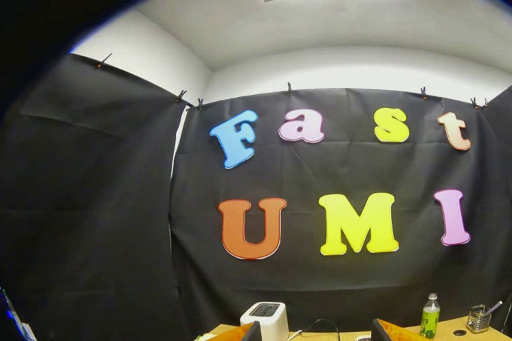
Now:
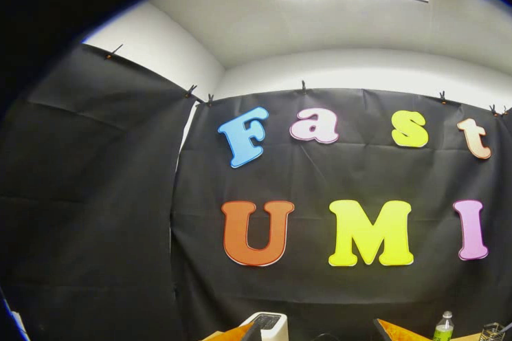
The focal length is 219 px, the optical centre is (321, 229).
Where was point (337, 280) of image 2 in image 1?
[329, 268]
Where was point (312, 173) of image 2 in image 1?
[301, 171]
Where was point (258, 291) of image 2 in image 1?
[256, 282]
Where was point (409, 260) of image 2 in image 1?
[395, 247]
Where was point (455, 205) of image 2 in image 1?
[435, 195]
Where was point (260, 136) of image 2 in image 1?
[250, 138]
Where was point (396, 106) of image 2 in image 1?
[378, 104]
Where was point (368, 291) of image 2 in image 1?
[358, 277]
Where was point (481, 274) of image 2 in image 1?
[465, 258]
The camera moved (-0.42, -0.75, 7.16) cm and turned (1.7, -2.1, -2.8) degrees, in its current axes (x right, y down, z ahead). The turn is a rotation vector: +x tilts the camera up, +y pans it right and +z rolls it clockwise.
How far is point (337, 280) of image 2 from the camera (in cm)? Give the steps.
Match in image 1: (329, 268)
Lens distortion: too large to triangulate
Depth ~ 82.2 cm
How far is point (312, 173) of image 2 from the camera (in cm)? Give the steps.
Match in image 1: (301, 171)
Lens distortion: too large to triangulate
Depth ~ 90.0 cm
